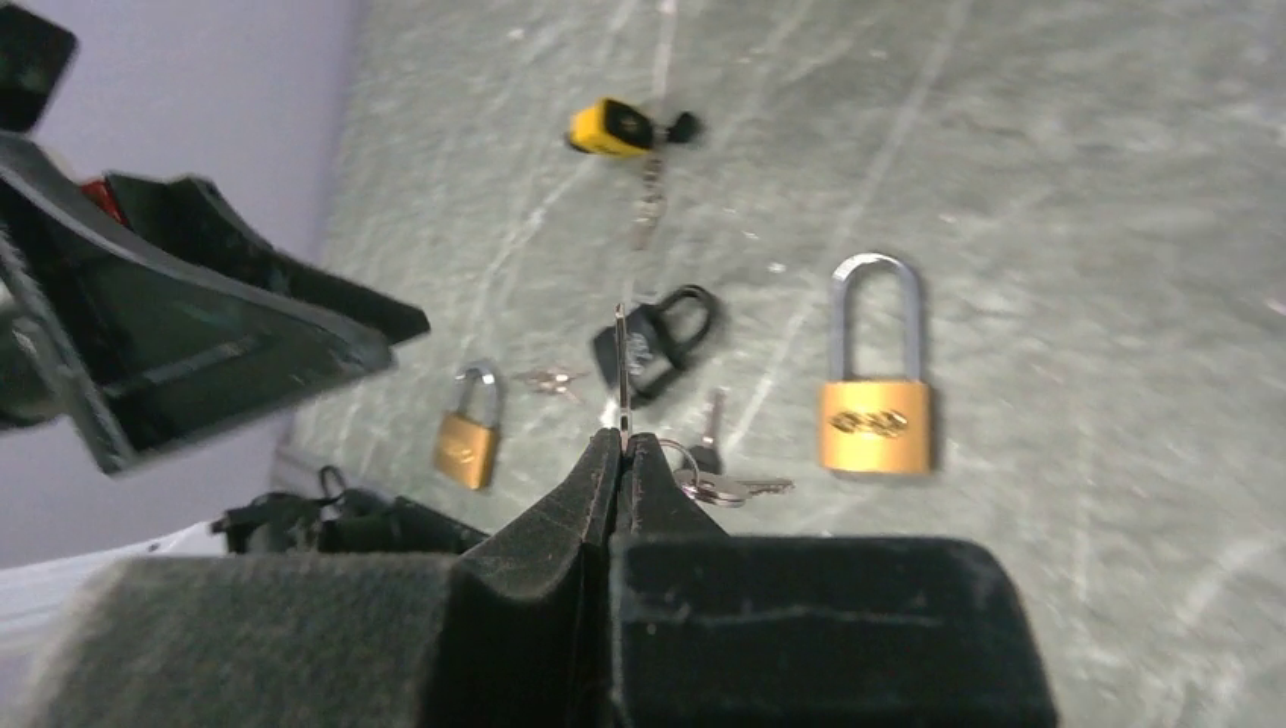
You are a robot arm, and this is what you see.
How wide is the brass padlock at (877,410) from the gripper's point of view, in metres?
About 0.05 metres
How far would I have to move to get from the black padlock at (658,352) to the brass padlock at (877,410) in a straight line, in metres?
About 0.14 metres
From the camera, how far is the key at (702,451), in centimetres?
About 41 centimetres
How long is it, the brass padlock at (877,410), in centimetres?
About 12 centimetres
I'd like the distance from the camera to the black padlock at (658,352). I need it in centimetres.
About 42 centimetres
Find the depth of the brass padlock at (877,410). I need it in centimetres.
About 33 centimetres
